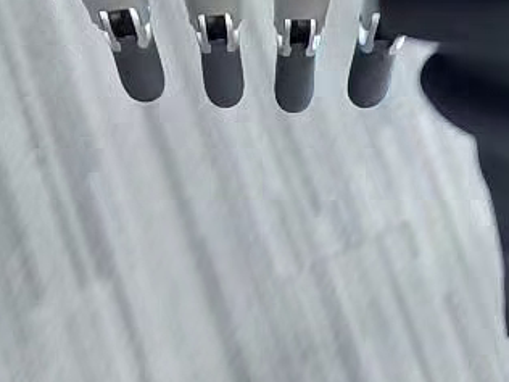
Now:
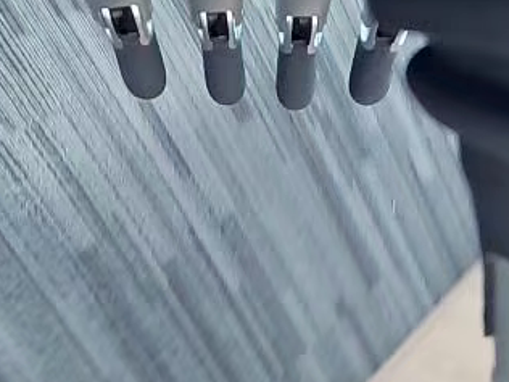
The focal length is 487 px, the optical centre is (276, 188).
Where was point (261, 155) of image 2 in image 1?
out of view
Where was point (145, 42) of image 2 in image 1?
on the gripper
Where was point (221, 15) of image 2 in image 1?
on the gripper
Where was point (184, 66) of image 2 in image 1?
[170, 360]
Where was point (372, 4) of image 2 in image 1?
on the gripper
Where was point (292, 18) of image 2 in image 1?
on the gripper
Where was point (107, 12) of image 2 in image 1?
on the gripper
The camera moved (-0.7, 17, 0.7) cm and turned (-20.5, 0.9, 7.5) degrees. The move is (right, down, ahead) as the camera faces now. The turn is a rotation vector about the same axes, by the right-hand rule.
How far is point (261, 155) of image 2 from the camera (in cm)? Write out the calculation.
In image 1: out of view, so can't triangulate
Depth by eye ≈ 72.3 cm
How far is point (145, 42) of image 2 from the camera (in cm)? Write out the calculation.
In image 1: it moves with the camera, so can't triangulate
Depth by eye ≈ 14.2 cm
